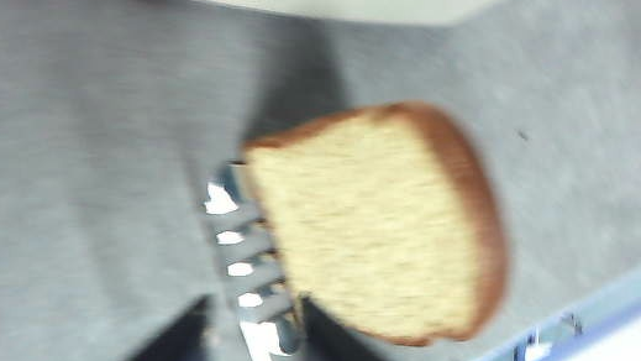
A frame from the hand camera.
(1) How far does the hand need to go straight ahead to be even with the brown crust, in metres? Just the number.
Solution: 0.182
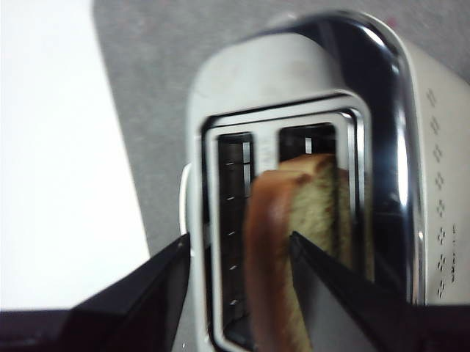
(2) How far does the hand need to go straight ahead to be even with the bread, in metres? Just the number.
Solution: 0.024
